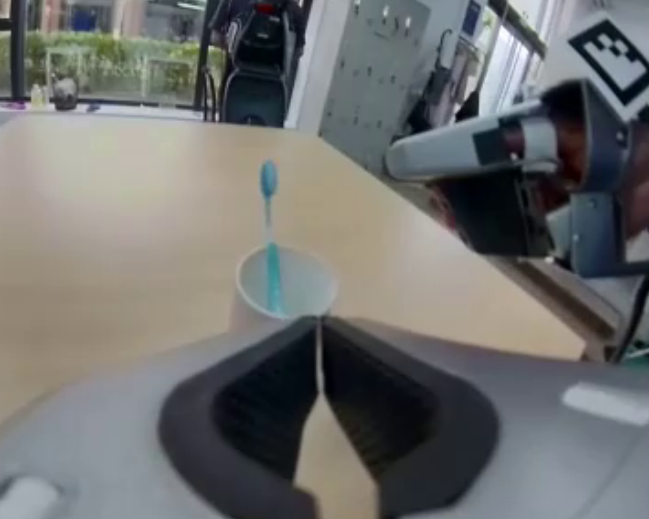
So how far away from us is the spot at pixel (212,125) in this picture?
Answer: Somewhere near 0.726 m.
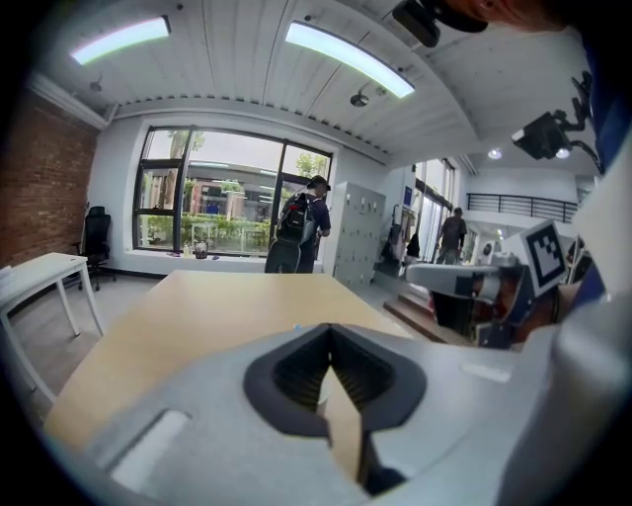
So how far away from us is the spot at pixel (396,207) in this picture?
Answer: Somewhere near 2.774 m.
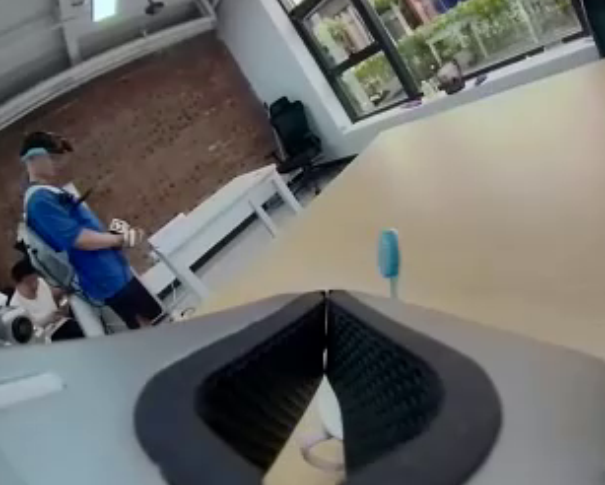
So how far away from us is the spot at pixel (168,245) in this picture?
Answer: Somewhere near 1.452 m.
